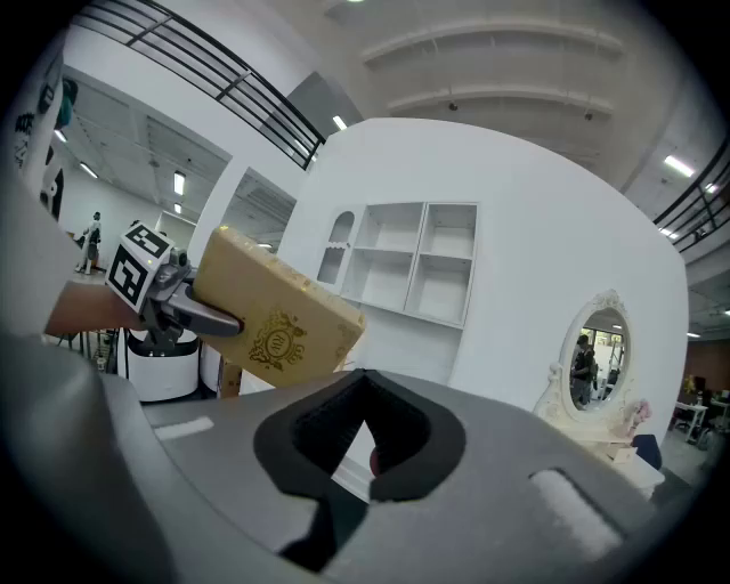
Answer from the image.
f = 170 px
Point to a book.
(281, 326)
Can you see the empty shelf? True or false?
True.
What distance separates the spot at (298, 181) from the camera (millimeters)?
~1959mm.
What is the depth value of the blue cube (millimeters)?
I can't answer that: there isn't a blue cube in the photo.
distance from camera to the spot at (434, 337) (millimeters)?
~954mm.
